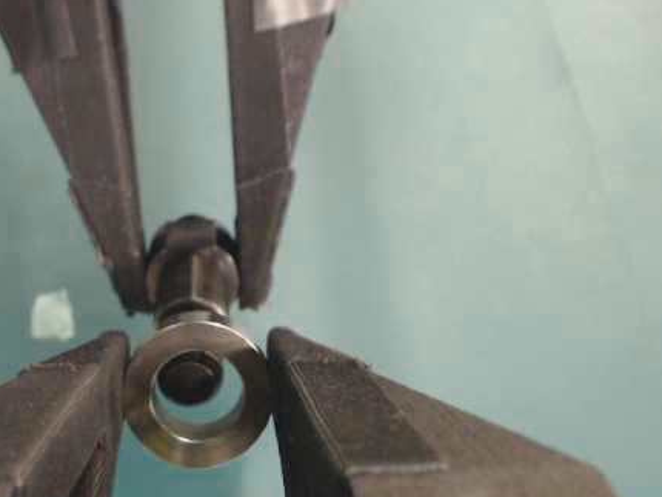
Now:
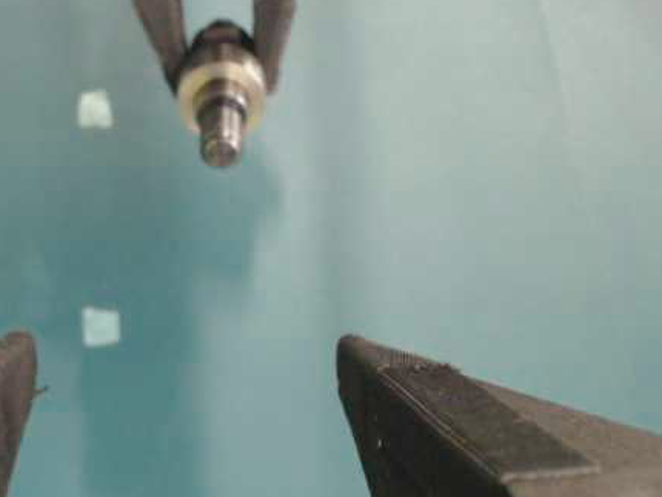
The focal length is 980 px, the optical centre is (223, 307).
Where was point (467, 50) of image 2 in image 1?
[536, 219]
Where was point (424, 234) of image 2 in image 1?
hidden
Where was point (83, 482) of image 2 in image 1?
out of view
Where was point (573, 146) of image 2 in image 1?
out of view
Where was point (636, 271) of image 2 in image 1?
out of view
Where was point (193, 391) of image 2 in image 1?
out of view
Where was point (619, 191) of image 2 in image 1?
out of view
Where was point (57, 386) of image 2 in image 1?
out of view
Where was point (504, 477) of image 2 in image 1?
on the gripper
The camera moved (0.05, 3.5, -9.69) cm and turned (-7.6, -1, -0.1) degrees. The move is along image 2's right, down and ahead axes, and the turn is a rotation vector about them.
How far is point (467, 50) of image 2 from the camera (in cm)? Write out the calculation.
Match in image 1: (536, 219)
Lens distortion: small
Without the rotation = (536, 219) rotated by (7.6, 1, 0.1) degrees = (562, 85)
Disparity in x = 562 - 467 = 95 px
Pixels from centre = 562 - 223 = 339 px
Depth = (focal length * move right - pixels from centre * move ahead) / disparity = (980 * 0.05 - 339 * (-9.69)) / 95 = (49 - (-3284.91)) / 95 = 3333.91 / 95 = 35.1 cm
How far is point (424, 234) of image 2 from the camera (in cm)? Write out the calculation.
Match in image 1: hidden, so can't triangulate
Estimated depth: about 31.4 cm
